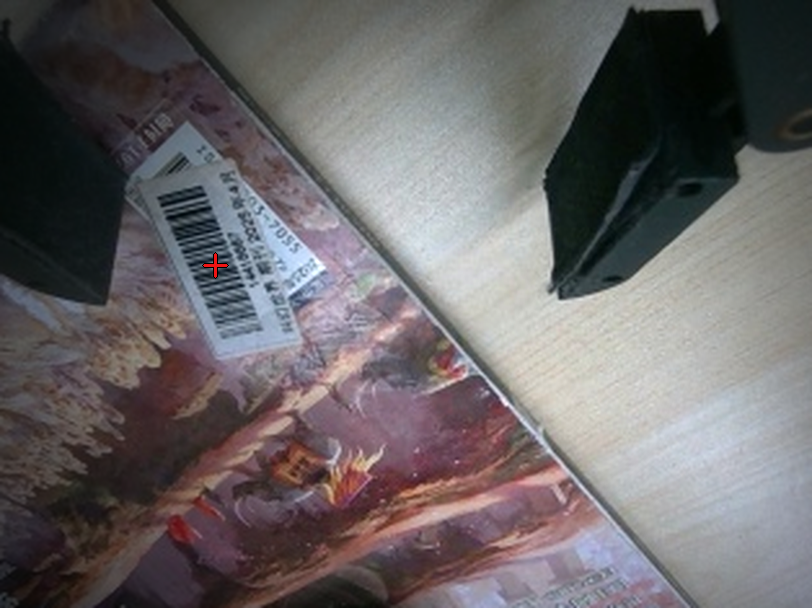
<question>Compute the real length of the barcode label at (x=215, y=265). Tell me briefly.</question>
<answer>I'd guess 4 centimetres.</answer>
